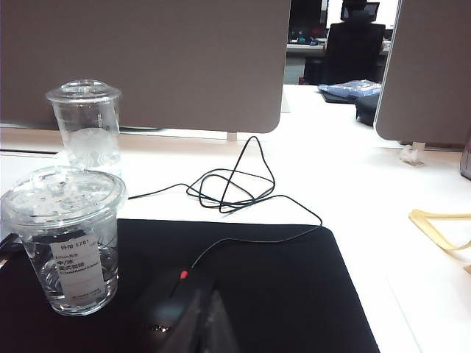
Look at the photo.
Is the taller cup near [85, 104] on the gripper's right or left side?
left
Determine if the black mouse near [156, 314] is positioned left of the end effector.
yes
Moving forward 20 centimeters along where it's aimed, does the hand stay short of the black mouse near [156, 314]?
no
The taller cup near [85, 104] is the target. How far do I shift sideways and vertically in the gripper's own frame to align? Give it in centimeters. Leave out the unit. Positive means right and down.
(-19.6, 6.6)
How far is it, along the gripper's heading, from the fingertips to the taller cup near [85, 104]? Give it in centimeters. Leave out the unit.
34.8
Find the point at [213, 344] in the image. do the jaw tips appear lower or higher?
higher
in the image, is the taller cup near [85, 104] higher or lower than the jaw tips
higher
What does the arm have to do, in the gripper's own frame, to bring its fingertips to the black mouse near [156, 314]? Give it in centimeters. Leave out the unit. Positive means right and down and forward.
(-5.9, 15.1, 10.5)
